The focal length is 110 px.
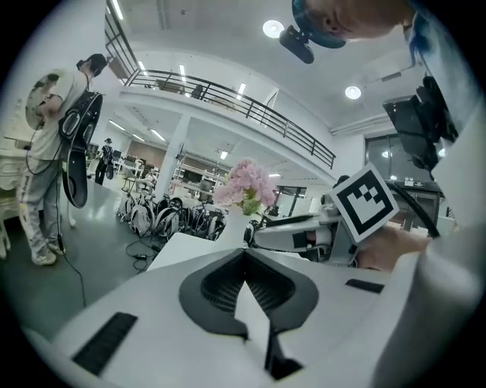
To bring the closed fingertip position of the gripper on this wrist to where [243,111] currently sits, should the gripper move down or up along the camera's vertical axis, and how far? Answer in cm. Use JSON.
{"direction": "up", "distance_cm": 230.6}

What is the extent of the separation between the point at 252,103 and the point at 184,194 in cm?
322.8

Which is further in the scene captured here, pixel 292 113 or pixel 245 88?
pixel 245 88

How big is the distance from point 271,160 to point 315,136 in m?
1.940

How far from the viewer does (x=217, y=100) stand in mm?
2599

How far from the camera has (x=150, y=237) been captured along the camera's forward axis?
122.3cm

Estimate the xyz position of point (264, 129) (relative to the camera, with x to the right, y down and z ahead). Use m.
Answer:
(0.541, -1.651, 2.667)

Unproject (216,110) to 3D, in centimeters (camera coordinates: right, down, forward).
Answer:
(-60.7, -197.3, 231.3)

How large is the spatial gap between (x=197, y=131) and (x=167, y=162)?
1.527m

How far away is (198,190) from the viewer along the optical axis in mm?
2586

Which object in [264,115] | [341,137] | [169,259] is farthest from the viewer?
[341,137]

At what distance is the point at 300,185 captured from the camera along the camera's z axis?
5.134 m

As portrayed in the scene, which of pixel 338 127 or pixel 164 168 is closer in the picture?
pixel 164 168

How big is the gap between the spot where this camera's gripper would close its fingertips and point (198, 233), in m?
1.914

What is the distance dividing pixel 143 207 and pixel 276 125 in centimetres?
367.5

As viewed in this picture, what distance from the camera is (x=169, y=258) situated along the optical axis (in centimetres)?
27.4

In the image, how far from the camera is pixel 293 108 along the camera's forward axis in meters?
3.263

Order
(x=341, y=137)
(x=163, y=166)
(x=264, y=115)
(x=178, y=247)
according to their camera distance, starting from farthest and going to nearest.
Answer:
(x=341, y=137), (x=264, y=115), (x=163, y=166), (x=178, y=247)

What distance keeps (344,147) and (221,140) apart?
461.6 centimetres

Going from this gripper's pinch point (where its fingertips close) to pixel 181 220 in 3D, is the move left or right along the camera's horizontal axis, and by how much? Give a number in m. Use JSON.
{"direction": "left", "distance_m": 1.032}

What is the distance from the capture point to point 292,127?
3238mm

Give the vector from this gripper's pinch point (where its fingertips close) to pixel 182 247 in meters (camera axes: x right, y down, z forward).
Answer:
(-0.220, 0.138, 0.247)

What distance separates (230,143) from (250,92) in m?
3.074

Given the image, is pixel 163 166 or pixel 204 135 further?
pixel 204 135

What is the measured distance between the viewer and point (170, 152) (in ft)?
7.303

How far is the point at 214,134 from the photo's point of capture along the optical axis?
10.053 ft

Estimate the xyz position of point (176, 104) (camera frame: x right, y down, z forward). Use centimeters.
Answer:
(-160.1, -215.8, 209.7)
